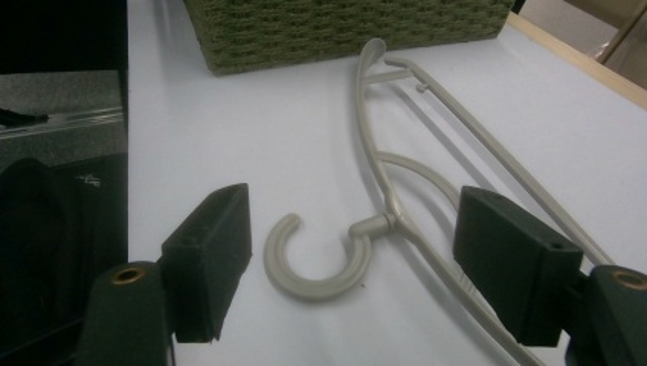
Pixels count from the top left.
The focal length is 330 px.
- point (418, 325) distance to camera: 18.6cm
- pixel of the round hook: (318, 288)
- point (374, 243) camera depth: 21.9cm
